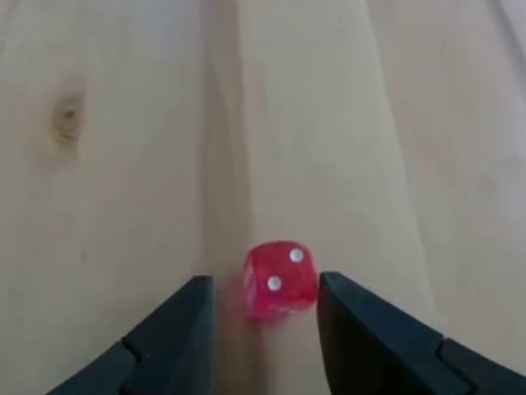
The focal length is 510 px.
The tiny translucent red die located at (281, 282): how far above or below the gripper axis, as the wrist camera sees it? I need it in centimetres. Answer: 0.4 centimeters up
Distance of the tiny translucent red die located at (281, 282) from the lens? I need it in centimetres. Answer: 11.0 centimeters
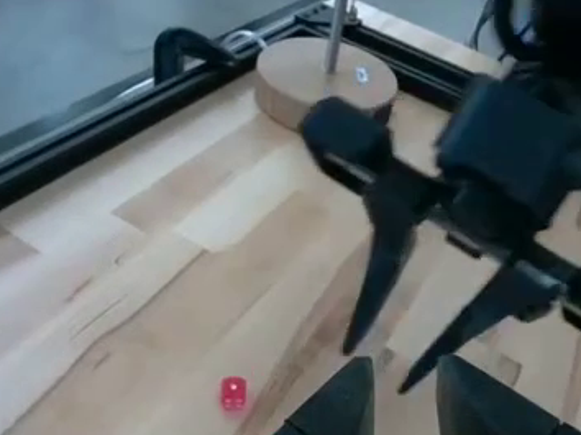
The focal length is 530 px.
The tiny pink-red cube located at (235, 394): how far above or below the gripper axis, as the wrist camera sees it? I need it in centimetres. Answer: 10.9 centimeters down
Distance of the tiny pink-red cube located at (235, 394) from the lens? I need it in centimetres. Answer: 30.5 centimeters
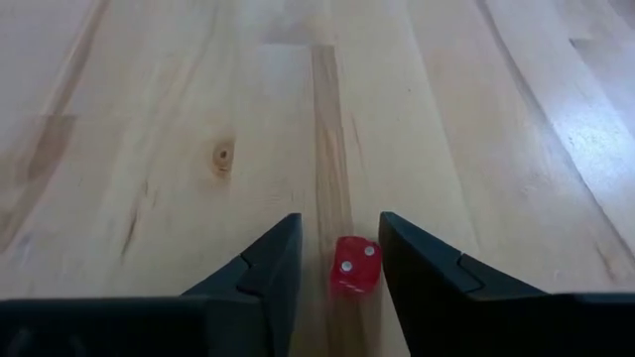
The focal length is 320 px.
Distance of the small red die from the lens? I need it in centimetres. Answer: 9.2 centimeters
